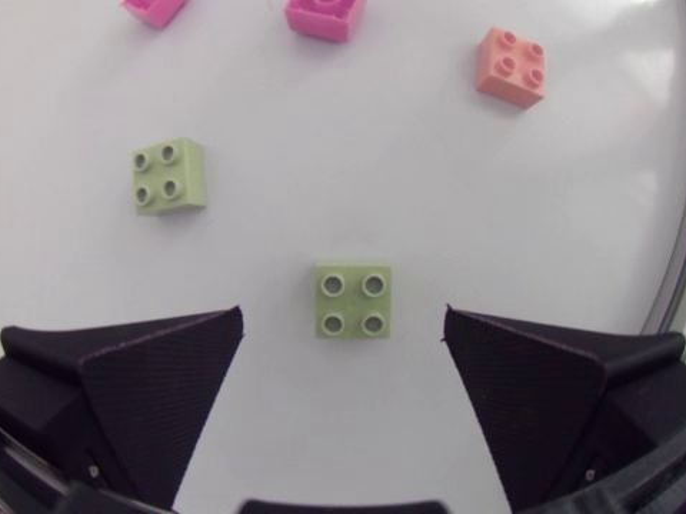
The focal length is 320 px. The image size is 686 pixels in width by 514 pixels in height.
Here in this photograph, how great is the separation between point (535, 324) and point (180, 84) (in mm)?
187

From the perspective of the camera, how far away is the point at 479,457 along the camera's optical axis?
15.7 cm

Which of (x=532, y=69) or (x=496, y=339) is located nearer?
(x=496, y=339)

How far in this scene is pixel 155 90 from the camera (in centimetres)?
14.0

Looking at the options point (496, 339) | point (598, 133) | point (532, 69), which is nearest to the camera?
point (496, 339)

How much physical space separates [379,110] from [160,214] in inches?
4.72

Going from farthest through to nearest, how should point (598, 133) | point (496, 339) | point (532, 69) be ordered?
point (598, 133) > point (532, 69) > point (496, 339)

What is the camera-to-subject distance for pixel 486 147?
0.463 feet

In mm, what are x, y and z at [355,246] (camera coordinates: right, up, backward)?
(6, 5, -147)

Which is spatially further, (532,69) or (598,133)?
(598,133)

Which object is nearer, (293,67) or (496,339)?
(496,339)

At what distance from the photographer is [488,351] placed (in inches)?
3.13

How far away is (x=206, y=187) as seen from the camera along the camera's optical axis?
0.477 feet

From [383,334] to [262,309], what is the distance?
0.06 m

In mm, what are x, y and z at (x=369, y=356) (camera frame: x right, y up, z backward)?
(13, -48, -152)

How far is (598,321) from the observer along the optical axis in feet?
0.49

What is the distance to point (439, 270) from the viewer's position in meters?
0.15

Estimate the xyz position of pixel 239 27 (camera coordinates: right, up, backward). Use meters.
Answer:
(-0.057, 0.123, -0.136)

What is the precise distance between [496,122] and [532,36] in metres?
0.07

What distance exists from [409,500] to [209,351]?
6.70 inches

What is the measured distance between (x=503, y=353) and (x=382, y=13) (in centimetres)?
16.6

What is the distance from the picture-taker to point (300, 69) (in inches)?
5.46

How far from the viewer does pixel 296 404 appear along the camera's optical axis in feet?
0.51
